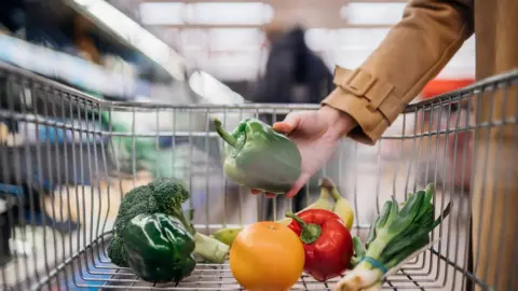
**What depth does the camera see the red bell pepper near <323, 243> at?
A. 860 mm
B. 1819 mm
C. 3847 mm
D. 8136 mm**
A

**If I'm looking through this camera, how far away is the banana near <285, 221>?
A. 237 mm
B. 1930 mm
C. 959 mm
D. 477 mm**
C

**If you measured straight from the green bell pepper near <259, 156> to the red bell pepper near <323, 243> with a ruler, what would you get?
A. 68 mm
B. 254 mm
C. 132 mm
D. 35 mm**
C

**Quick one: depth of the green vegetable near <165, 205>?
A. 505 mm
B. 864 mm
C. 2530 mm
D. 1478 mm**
B

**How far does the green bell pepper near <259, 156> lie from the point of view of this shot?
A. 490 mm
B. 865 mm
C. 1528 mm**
B

